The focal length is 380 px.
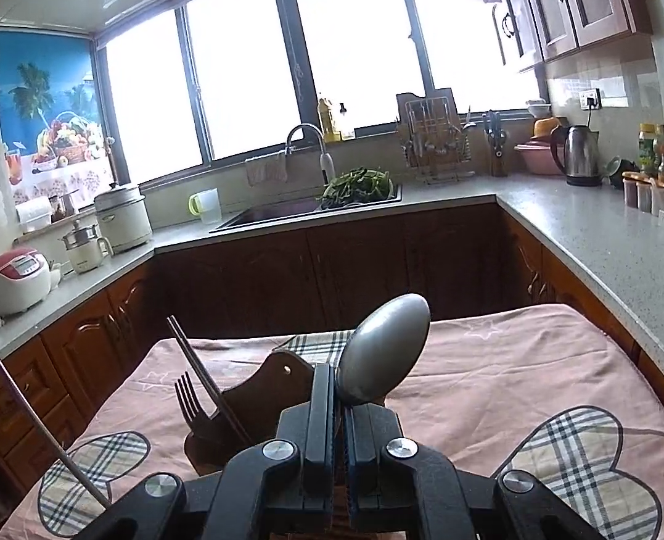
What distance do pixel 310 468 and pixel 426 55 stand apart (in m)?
2.127

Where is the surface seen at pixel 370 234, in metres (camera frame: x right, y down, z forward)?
(0.140, -0.131, 1.384)

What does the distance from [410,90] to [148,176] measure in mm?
1733

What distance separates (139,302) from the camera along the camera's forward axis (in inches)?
56.79

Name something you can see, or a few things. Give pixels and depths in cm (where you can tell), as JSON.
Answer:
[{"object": "fork", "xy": [190, 399]}, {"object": "wooden holder", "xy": [263, 396], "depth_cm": 29.4}, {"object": "sink", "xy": [275, 214]}, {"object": "metal spoon", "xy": [386, 350], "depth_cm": 9.6}, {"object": "chopstick", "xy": [35, 418]}]

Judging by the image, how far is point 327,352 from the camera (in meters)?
0.609

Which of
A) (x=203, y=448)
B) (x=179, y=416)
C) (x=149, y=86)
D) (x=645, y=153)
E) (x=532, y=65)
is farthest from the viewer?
(x=149, y=86)

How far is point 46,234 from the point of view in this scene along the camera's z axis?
1.452m

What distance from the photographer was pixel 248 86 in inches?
78.75

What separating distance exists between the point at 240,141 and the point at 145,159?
71.4 cm

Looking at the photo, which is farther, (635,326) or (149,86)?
(149,86)

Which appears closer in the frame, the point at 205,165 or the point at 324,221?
the point at 324,221

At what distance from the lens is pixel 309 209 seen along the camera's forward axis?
1667 millimetres

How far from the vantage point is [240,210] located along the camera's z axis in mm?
1985

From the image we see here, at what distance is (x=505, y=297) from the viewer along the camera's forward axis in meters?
1.242

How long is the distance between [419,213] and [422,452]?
51.19 inches

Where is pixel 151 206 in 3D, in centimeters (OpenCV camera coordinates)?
(-111.7, -39.7, 215.2)

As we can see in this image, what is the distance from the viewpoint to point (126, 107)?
84.13 inches
